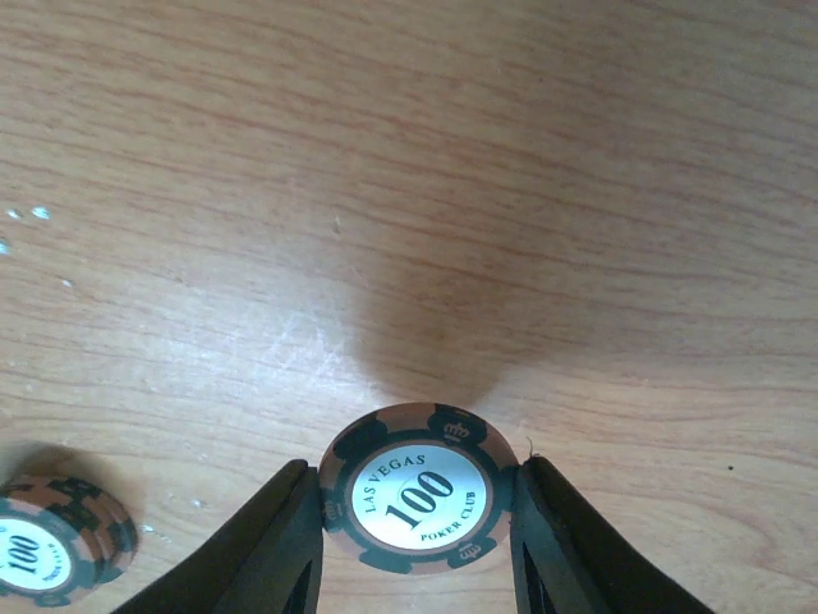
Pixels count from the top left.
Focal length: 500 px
Input: From this photo, how wide is the dealer disc at [416, 479] (cm)?
Output: 2.9 centimeters.
Input: Tell me the distance between the camera and the dealer disc at [416, 479]. Use cm.
Output: 8.9 centimeters.
